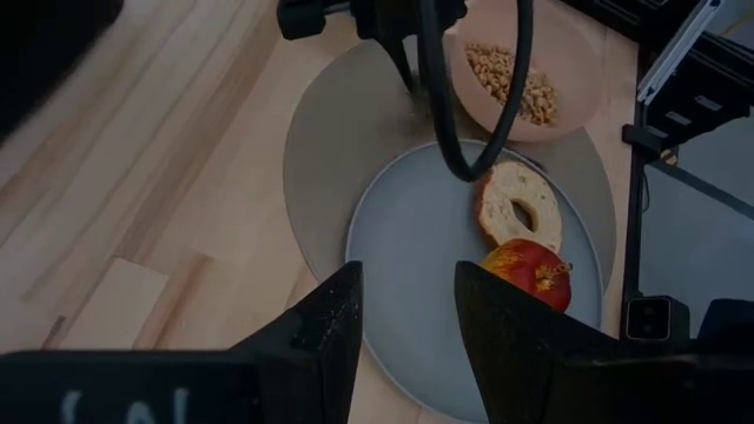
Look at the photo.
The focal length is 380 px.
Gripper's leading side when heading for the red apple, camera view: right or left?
Right
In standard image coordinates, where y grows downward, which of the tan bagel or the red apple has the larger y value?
The red apple
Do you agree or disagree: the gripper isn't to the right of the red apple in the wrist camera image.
Agree
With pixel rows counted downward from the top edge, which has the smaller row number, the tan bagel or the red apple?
The tan bagel
